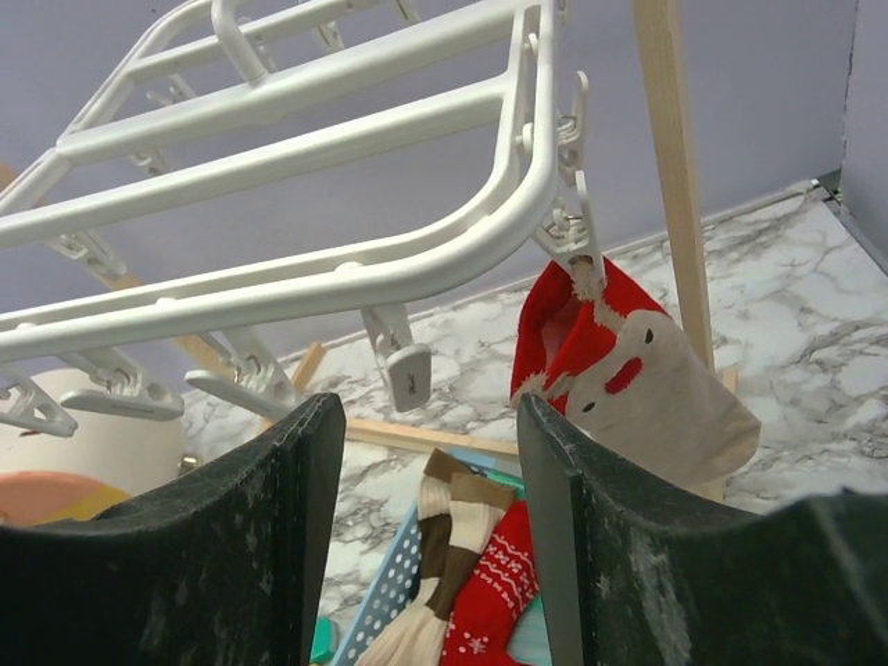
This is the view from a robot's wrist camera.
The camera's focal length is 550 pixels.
Plotting raw top-origin pixel (x, y) centers on a standard y-up chart, which point sits nearer the chart's bottom, the red sock at x=501, y=588 or the small clip at x=50, y=416?
Options: the small clip | the red sock
the small clip
In 'from the camera, the small clip at x=50, y=416 is on the ___ of the red sock at x=501, y=588', which option is incorrect, left or right?
Options: left | right
right
Where would you grab the small clip at x=50, y=416, its left or right side, to pull it out toward the nearest side edge of the image?
Options: left | right
left
If the small clip at x=50, y=416 and the red sock at x=501, y=588 were lined up directly in front of the lens without changing how far each is from it, which would be at least partly hidden, the small clip at x=50, y=416 or the red sock at x=501, y=588?
Options: the small clip | the red sock
the red sock
If something moved straight from the lens to each object at the same pace, which trip, to the red sock at x=501, y=588 or the small clip at x=50, y=416, would be quicker?
Options: the red sock | the small clip
the small clip
